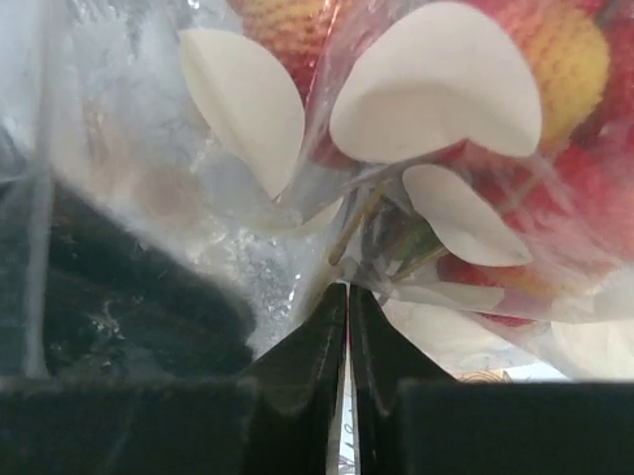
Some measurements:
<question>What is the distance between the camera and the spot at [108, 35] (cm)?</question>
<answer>Estimated at 19.3 cm.</answer>
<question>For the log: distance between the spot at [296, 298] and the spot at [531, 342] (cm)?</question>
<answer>Around 9.5 cm.</answer>
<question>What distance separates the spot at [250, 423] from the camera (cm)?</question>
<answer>About 3.4 cm.</answer>
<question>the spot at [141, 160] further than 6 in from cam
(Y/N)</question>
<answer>Y</answer>
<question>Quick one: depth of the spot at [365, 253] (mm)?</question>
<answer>The depth is 154 mm.</answer>
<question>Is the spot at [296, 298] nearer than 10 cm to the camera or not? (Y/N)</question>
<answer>N</answer>
